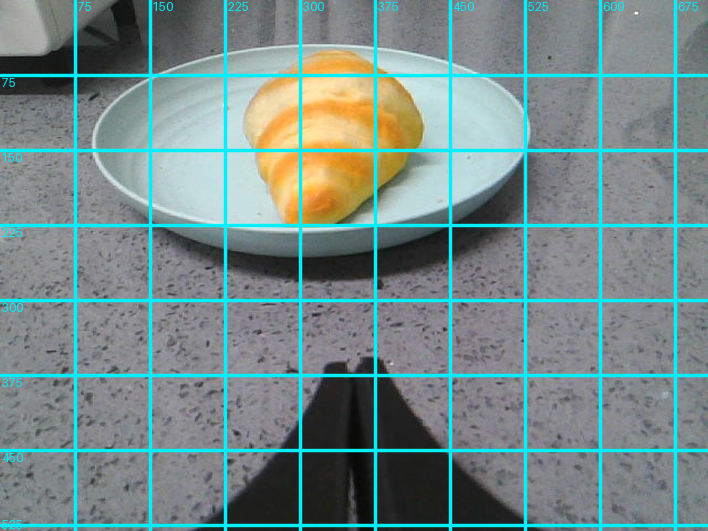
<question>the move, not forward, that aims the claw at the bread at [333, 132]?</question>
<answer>Adjust 9 mm left and 39 mm up.</answer>
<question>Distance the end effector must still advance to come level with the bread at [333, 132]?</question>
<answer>Still 132 mm.</answer>
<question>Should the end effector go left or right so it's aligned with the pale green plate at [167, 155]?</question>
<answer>Should be left.</answer>
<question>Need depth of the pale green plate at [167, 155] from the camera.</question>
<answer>The pale green plate at [167, 155] sits about 278 mm away.</answer>
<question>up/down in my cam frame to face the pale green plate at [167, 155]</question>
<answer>Needs to go up.</answer>
